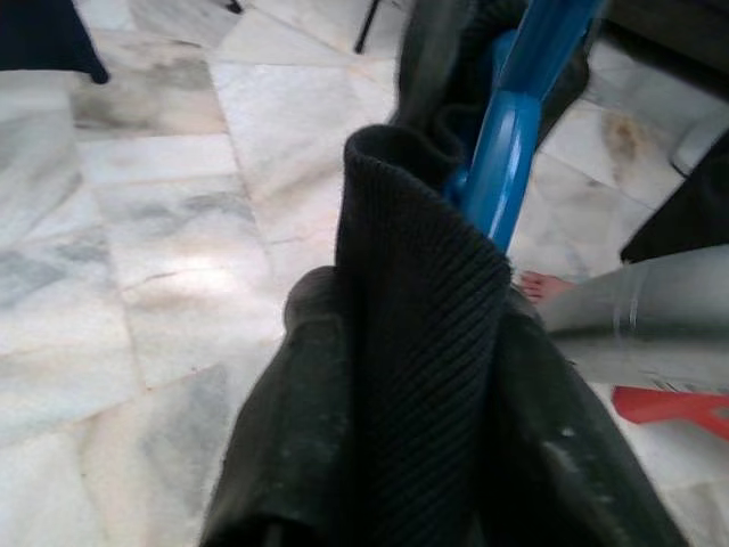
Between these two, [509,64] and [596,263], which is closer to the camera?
[509,64]

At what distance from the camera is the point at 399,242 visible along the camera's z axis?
0.214 ft

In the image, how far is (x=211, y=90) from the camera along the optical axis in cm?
106.5

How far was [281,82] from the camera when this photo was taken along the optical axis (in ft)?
3.629

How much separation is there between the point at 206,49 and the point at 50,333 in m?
0.743

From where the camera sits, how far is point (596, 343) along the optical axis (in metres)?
0.367

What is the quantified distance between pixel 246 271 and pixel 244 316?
91 millimetres

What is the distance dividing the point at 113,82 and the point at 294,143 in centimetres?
43.3

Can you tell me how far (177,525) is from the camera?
27.69 inches

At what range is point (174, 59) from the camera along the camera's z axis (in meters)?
1.091

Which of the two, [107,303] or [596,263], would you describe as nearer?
[107,303]

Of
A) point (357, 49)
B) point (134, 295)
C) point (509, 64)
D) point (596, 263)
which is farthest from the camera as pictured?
point (357, 49)

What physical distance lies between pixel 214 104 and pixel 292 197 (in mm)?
305

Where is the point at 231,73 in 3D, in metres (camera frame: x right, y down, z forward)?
(-0.326, -0.480, 1.096)

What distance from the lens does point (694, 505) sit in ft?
2.748

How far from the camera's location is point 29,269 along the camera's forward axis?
32.89 inches

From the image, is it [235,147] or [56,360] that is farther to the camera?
[235,147]

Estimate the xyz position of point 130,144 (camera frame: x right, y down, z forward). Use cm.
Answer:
(-50.4, -27.8, 97.4)

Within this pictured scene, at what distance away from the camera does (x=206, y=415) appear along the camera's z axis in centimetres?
77.2

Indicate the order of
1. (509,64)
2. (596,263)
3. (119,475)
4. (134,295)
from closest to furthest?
(509,64) < (119,475) < (134,295) < (596,263)

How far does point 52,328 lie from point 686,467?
1.172m

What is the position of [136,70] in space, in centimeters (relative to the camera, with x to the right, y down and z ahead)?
(-53.7, -47.4, 106.1)

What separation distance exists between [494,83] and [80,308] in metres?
0.903
